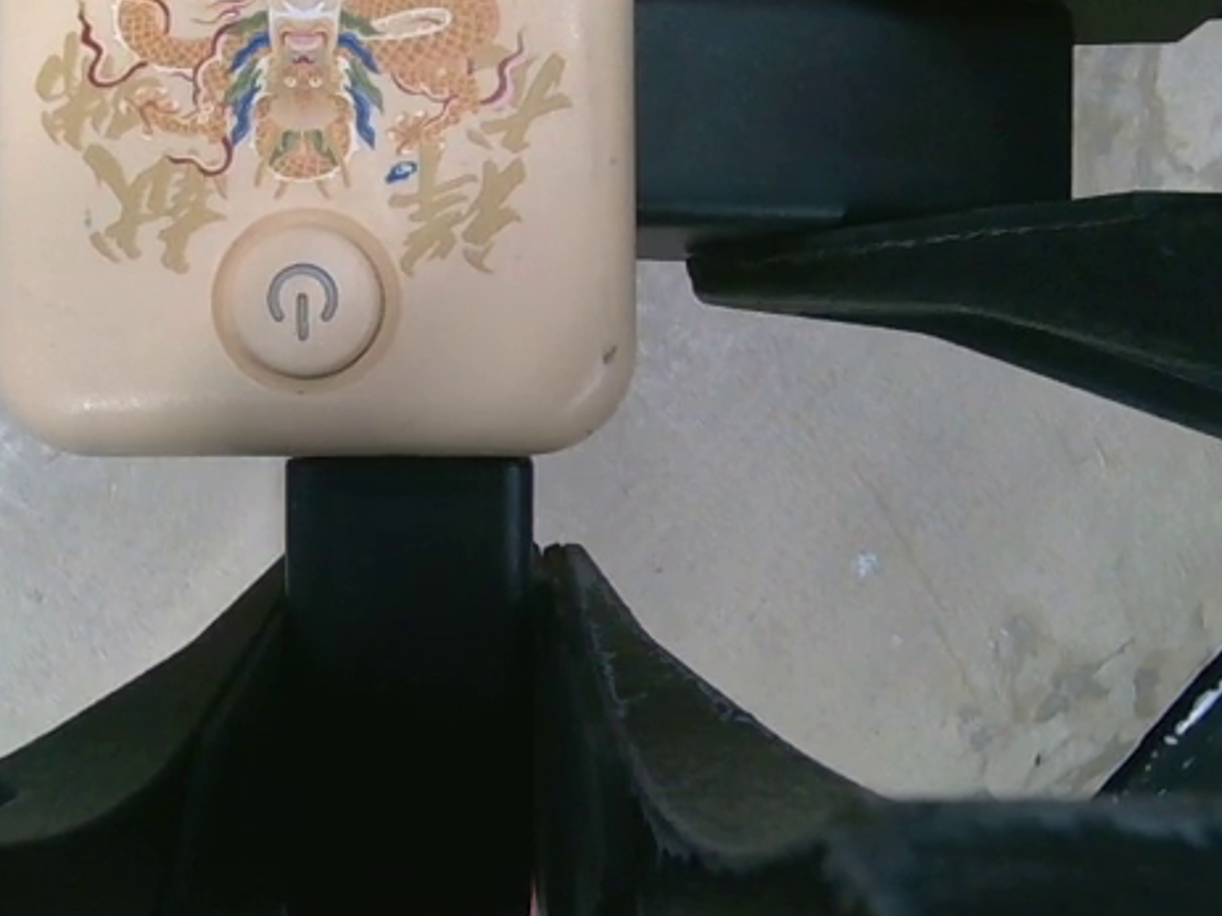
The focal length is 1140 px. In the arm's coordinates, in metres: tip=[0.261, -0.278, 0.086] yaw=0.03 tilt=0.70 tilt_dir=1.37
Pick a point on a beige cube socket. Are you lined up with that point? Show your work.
Beige cube socket: at (315, 204)
Going straight down, the gripper lands at: (440, 560)
Error right in the image ≈ -0.018 m
Error up in the image ≈ 0.047 m
Image right, in the arm's axes = (cos(yaw), sin(yaw)) = (cos(0.03), sin(0.03)) = (1.000, 0.030)
Image up, in the arm's axes = (-sin(yaw), cos(yaw)) = (-0.030, 1.000)
Move = error right × image right + error up × image up = -0.018 × (1.000, 0.030) + 0.047 × (-0.030, 1.000) = (-0.019, 0.046) m
Goal = tip + move = (0.261, -0.278) + (-0.019, 0.046) = (0.242, -0.232) m
Length of the move = √((-0.019)² + 0.046²) = 0.050 m
Lined up (within 0.02 m)? 0.050 ≥ 0.02, so no
